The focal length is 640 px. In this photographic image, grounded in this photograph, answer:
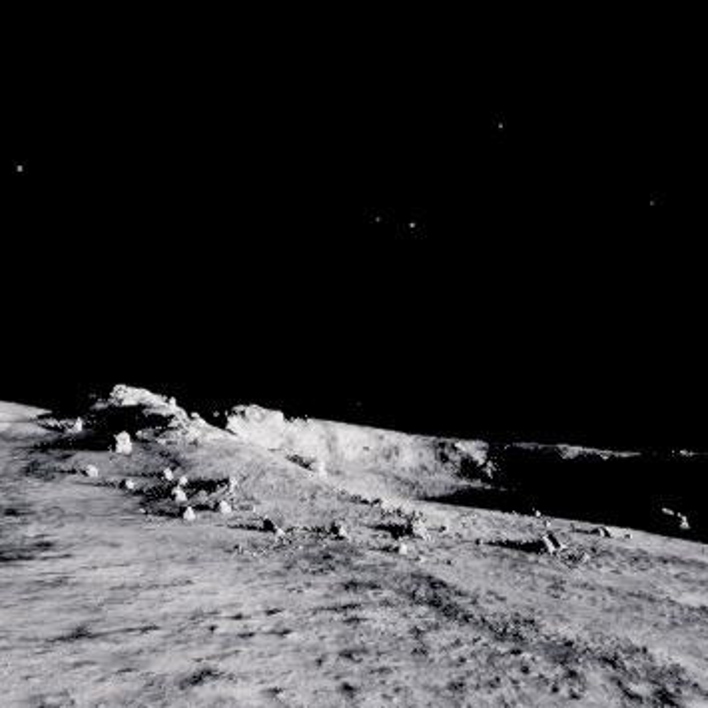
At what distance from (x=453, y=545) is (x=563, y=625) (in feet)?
97.6

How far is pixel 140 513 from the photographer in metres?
47.9

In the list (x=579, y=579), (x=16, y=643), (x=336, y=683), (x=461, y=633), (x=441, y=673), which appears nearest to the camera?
(x=16, y=643)

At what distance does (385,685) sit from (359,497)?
64778 mm

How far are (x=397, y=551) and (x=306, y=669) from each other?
31.3m

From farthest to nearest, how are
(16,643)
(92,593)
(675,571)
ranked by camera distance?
(675,571) → (92,593) → (16,643)

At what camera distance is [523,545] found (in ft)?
203

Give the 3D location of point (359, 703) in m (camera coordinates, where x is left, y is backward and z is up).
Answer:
(0.02, -11.93, -6.40)

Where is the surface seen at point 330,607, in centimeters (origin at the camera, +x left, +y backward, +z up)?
(103, -2200, -870)

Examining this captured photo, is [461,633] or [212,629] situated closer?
[212,629]

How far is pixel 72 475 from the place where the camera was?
67586 millimetres

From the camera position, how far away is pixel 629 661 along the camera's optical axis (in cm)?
2096

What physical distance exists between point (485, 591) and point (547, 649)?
11.7 metres

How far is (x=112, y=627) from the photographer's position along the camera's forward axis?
549 inches

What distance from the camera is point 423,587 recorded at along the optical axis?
100 ft

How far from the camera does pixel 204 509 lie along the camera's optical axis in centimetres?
5541

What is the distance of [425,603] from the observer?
26140mm

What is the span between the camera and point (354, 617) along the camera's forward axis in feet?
68.3

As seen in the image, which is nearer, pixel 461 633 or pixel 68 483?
pixel 461 633

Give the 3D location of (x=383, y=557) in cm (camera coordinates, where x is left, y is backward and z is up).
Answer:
(-140, -4058, -1276)

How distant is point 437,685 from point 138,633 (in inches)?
260

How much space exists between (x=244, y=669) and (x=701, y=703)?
11.5 meters
